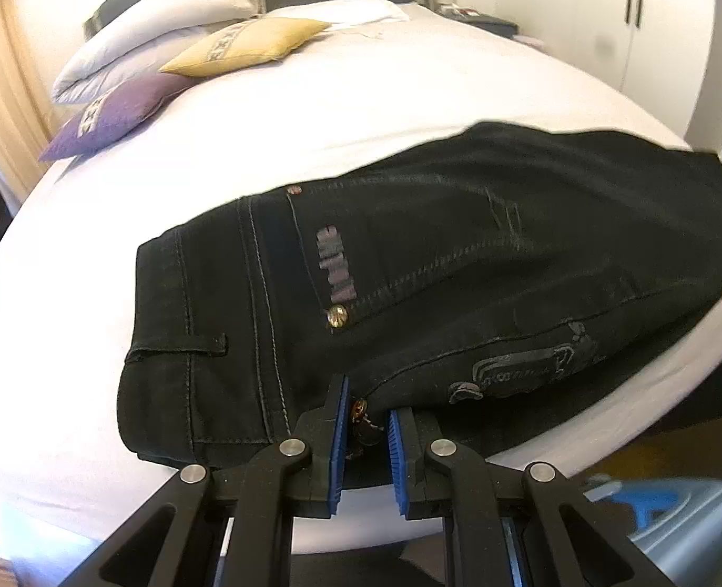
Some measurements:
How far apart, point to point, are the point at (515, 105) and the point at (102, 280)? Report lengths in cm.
62.9 cm.
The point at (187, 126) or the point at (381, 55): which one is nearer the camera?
The point at (187, 126).
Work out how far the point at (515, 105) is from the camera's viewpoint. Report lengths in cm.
40.8 cm.
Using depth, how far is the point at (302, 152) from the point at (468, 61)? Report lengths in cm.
50.8 cm.
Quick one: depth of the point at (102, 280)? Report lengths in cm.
30.5 cm.
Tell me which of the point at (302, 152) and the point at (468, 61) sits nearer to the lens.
The point at (302, 152).
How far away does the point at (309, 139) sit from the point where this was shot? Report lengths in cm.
39.5 cm.
